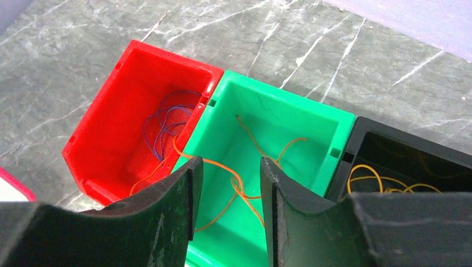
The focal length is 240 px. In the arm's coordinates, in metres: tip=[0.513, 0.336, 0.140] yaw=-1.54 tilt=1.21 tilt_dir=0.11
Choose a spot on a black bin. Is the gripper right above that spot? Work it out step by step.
Black bin: pixel (410, 161)
Spot straight below the gripper: (259, 185)
Gap right in the picture ≈ 0.131 m
Gap up in the picture ≈ 0.010 m
Picture right, in the arm's axes = (cos(yaw), sin(yaw)) = (cos(-1.54), sin(-1.54)) = (0.031, -1.000)
Picture up, in the arm's axes = (-sin(yaw), cos(yaw)) = (1.000, 0.031)
Move = gap right · picture right + gap up · picture up = 0.131 · (0.031, -1.000) + 0.010 · (1.000, 0.031) = (0.014, -0.131) m
Goal = tip + move = (0.513, 0.336) + (0.014, -0.131) = (0.527, 0.205) m
Length of the move = √(0.014² + (-0.131)²) = 0.132 m
Lined up (within 0.02 m)? 0.132 ≥ 0.02, so no
